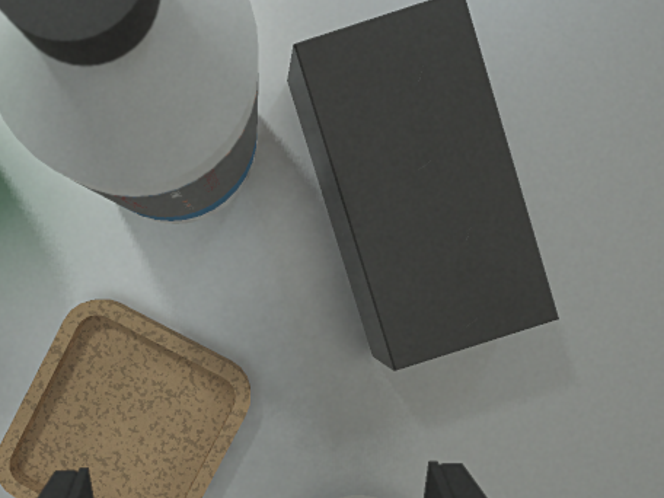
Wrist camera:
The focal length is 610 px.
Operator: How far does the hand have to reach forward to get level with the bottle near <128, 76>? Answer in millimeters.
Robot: 22
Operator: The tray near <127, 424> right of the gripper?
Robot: no
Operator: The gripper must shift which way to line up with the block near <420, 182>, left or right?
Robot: right
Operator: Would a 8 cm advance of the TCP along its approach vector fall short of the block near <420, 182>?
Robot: yes
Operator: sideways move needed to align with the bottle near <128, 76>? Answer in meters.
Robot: left by 0.03
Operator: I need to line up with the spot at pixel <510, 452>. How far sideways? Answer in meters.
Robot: right by 0.11
